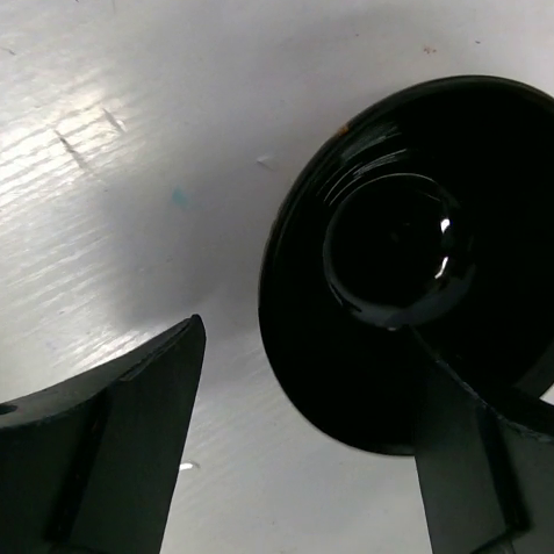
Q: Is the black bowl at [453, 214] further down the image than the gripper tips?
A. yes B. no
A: B
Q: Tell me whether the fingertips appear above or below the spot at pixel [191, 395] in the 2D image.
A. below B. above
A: B
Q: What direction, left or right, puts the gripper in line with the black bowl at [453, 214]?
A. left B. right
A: B
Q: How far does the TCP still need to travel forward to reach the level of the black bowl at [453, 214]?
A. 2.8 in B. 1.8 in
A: B
